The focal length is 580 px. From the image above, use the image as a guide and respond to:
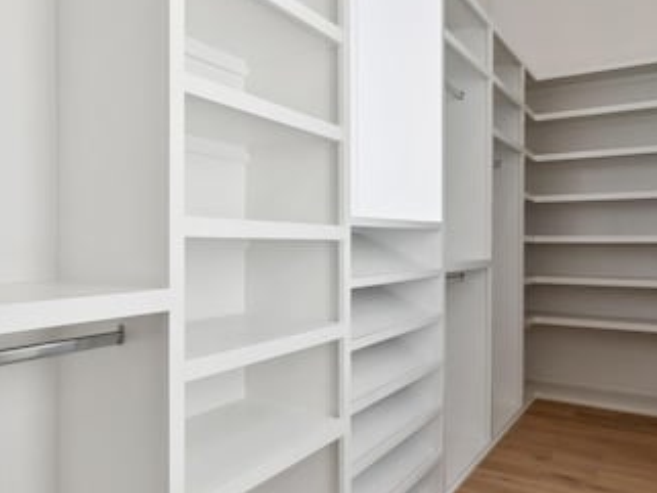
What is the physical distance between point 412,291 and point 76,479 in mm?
1406

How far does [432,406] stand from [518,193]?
1.52 metres

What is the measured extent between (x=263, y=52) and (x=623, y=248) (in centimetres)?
288

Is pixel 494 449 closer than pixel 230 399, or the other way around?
pixel 230 399

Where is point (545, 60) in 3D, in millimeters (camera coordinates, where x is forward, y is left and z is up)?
(4023, -1361, 1204)

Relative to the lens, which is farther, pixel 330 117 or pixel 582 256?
pixel 582 256

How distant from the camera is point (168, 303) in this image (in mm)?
1002

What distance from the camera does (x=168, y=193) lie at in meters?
0.99

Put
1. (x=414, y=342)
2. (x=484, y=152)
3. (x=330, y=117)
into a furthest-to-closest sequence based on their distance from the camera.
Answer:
(x=484, y=152) > (x=414, y=342) > (x=330, y=117)

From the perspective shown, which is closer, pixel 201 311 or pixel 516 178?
pixel 201 311

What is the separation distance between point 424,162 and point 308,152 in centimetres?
73

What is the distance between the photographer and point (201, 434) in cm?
141

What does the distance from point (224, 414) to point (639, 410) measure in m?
2.88

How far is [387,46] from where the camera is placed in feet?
7.30

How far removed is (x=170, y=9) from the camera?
99 centimetres

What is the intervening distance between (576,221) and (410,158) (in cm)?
197

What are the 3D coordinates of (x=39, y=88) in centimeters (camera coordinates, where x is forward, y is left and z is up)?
(114, 60, 33)

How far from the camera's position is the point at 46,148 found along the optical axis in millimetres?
1151

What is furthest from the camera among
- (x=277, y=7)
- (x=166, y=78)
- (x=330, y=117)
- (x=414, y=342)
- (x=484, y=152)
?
(x=484, y=152)

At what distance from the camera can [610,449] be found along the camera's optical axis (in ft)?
9.62

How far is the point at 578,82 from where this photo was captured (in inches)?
149

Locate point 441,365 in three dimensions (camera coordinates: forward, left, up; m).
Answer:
(2.25, -0.40, -0.44)

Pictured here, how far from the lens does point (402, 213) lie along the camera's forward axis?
7.35ft
